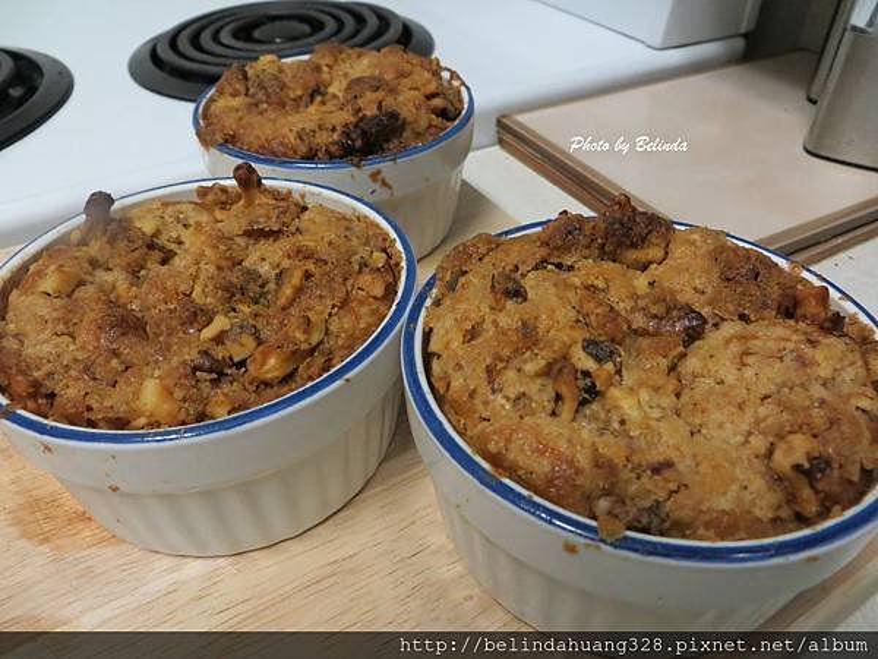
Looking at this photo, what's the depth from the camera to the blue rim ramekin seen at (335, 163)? About 393 millimetres.
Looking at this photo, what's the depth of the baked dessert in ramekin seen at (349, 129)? About 402 millimetres.
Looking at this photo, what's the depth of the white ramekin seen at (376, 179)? About 400 millimetres.
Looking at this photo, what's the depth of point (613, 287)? About 325 millimetres.
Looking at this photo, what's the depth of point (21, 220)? About 434 millimetres.
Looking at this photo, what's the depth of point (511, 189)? About 479 millimetres.
